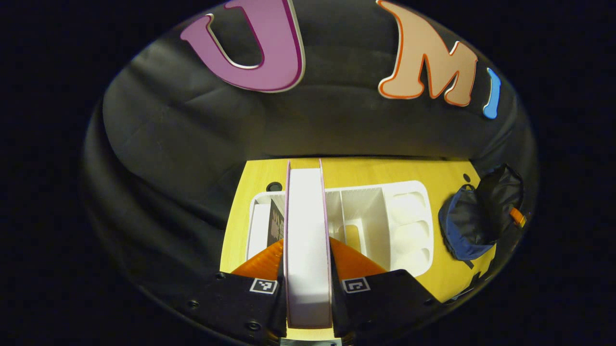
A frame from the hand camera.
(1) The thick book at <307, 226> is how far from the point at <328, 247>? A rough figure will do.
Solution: 1 inch
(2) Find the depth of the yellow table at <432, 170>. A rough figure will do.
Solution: 19 inches
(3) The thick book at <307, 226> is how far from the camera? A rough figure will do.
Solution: 5 inches
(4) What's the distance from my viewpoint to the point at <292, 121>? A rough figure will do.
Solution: 14 inches
